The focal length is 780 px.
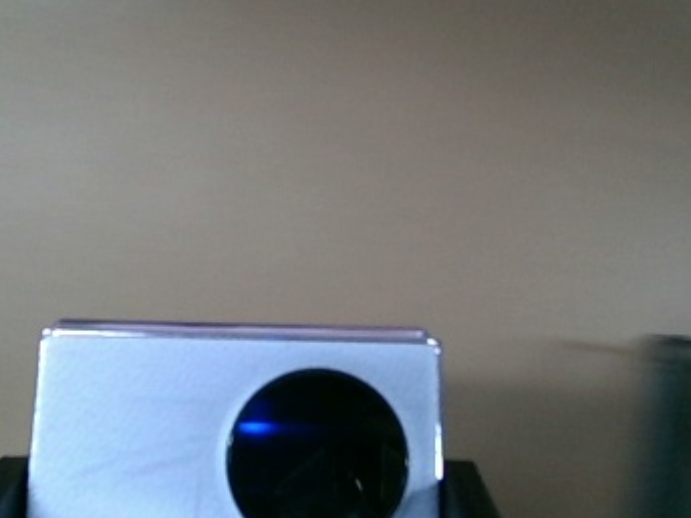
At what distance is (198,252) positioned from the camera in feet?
1.18

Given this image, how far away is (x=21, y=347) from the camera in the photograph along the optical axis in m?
0.35

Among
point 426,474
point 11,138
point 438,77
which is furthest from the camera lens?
point 438,77

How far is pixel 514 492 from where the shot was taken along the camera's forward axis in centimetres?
37.4

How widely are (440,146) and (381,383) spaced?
0.24 m

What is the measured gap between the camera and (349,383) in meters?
0.15

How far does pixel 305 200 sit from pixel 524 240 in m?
0.11

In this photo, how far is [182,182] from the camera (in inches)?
14.15

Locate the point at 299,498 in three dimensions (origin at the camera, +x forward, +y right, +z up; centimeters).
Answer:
(15.1, -0.9, -4.5)

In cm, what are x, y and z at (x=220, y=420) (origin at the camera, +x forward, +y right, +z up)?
(15.3, -2.4, -3.1)

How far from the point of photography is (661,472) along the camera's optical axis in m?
0.38

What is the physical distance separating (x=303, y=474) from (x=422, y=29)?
0.898ft

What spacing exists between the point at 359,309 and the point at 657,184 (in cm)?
15.8

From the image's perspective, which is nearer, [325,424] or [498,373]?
[325,424]

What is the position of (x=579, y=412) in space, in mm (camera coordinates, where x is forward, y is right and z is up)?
(379, 109, -71)

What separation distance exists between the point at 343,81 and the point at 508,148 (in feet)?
0.28

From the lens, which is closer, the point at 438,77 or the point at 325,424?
the point at 325,424

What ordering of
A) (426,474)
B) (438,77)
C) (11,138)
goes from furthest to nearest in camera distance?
(438,77) → (11,138) → (426,474)

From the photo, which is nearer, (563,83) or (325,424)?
(325,424)

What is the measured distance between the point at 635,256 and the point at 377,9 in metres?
0.17

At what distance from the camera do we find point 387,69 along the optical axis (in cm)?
37.2

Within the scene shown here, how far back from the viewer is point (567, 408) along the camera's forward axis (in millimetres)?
378

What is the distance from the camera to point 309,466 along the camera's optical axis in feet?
0.50
